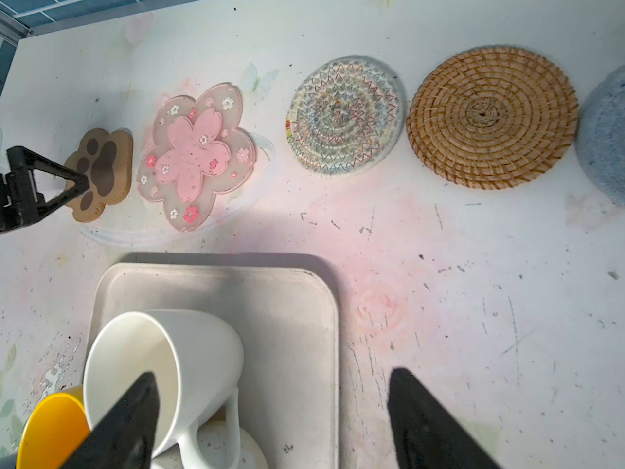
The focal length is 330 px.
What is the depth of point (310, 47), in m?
0.335
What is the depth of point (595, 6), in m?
0.240
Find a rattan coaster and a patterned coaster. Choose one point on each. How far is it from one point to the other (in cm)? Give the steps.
Rattan coaster: pixel (496, 105), depth ≈ 24.9 cm
Patterned coaster: pixel (344, 123), depth ≈ 29.9 cm
Difference across the image ≈ 10.3 cm
Depth difference = 29.9 − 24.9 = 5.0 cm
Distance = √(difference across the image² + depth difference²) = √(10.3² + 5.0²) = 11.4 cm
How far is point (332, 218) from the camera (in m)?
0.285
